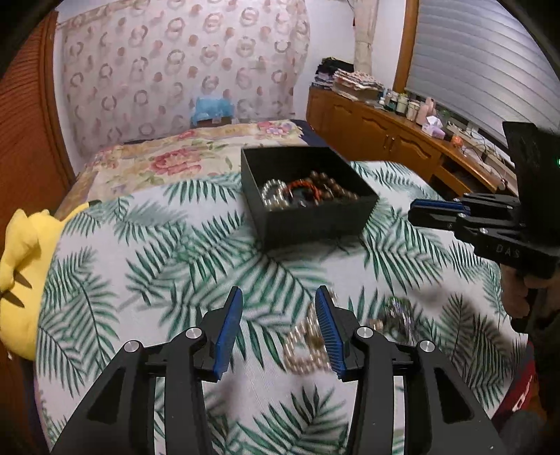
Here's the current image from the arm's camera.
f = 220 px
Question: Need depth of the floral bedspread at (182,158) from the camera.
Answer: 93.7 cm

Question: From the black open box at (317,219), how far is the wooden cabinet at (385,137)?
Answer: 142.5 cm

Question: checking depth order, the wooden cabinet at (385,137) or the surface at (127,328) nearer the camera?
Answer: the surface at (127,328)

Question: distance from camera to the black open box at (317,219)?
Answer: 20.6 cm

Question: The surface at (255,284) and the surface at (318,419): which one is nearer to the camera?
Answer: the surface at (318,419)

